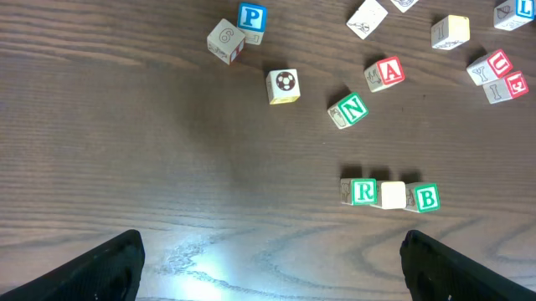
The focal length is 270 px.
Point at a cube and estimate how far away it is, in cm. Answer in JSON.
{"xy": [252, 12], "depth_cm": 29.5}
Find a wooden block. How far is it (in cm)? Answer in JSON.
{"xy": [369, 16], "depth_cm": 31.9}
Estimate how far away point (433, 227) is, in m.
0.347
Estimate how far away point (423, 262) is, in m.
0.079
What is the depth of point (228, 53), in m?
0.289
